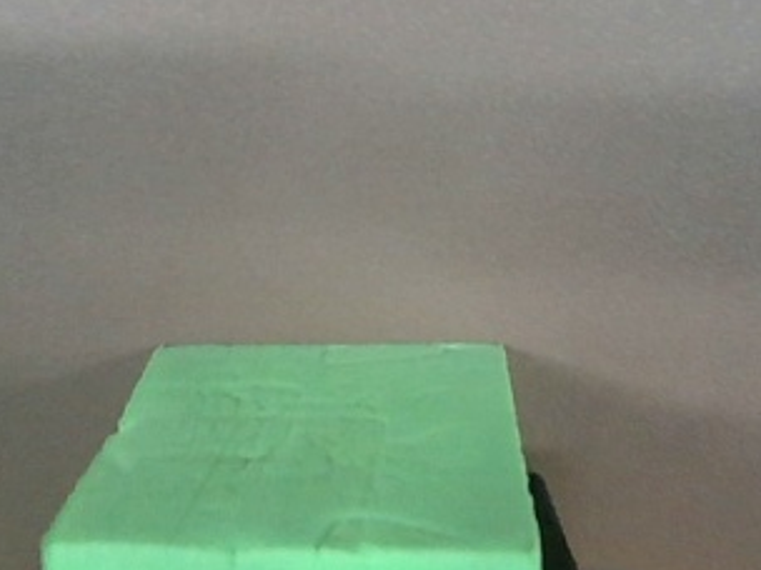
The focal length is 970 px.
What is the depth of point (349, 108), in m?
0.159
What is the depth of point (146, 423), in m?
0.135
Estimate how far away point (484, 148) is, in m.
0.160
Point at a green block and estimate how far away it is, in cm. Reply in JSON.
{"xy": [294, 556], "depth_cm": 10.5}
